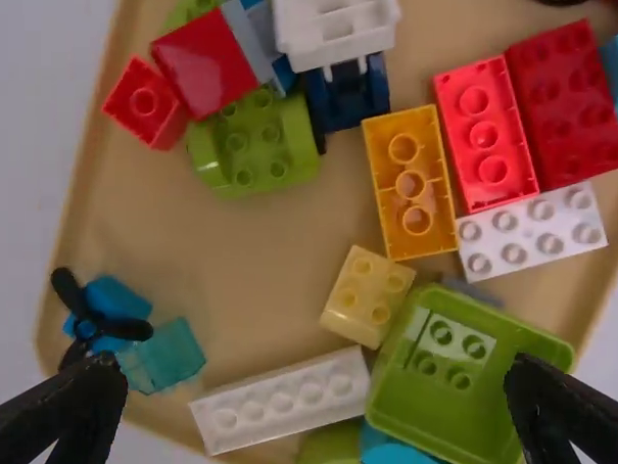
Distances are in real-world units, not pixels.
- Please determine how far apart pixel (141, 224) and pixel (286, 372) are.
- I'd say 11 centimetres.
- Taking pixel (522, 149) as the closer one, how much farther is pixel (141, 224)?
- Depth difference is 4 centimetres.
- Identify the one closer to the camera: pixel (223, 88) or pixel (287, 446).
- That's pixel (223, 88).
